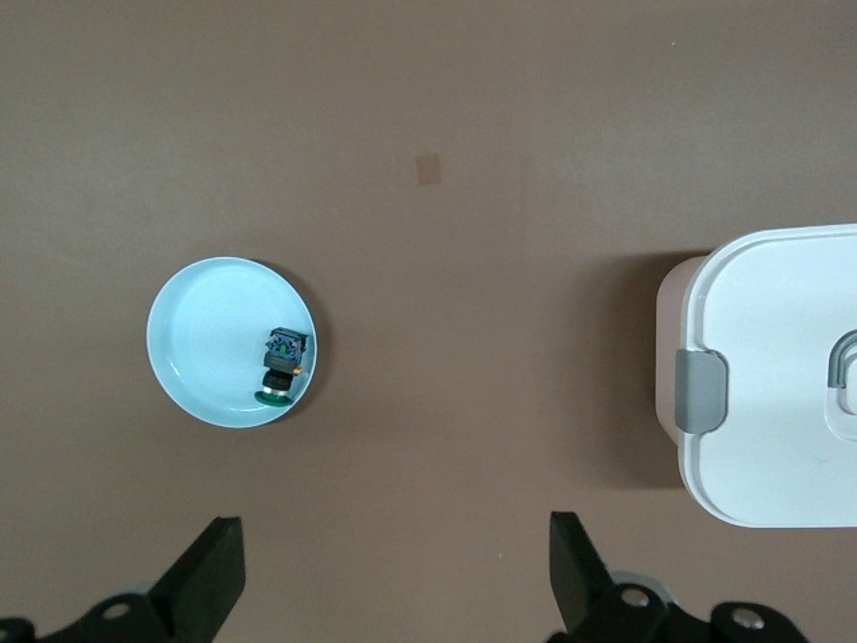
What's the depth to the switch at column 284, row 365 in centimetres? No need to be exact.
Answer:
54
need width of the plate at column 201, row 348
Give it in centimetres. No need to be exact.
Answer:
19
